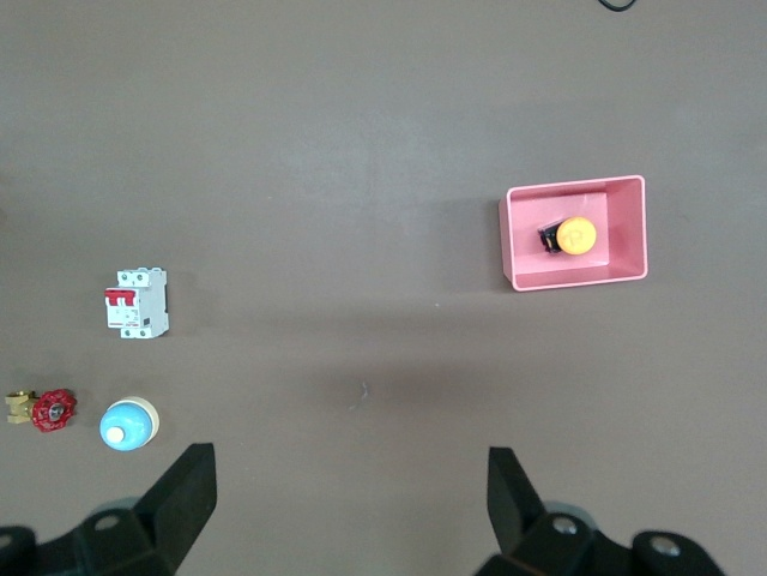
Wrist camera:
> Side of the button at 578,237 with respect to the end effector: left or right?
right
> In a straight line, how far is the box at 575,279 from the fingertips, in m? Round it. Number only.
0.41
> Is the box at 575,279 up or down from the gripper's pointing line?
up
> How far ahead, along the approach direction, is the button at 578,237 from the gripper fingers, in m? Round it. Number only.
0.32
